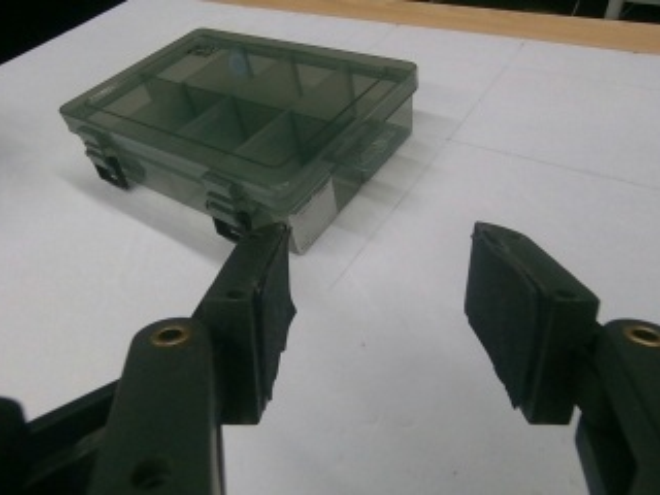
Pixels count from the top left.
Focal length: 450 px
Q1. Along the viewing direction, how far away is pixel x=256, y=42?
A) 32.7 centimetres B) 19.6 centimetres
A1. A)

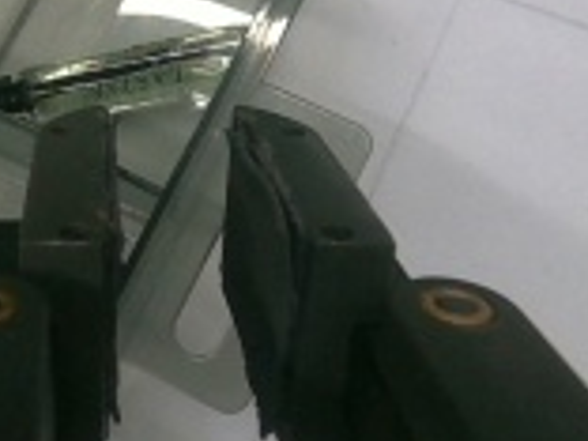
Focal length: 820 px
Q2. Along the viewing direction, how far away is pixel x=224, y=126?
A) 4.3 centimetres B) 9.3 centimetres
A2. B)

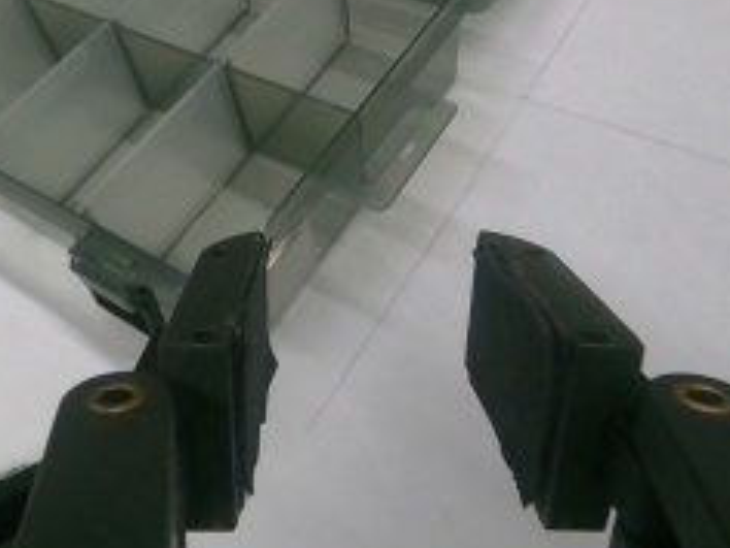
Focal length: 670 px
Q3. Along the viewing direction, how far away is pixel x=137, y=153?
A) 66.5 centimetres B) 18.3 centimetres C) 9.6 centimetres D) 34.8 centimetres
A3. B)

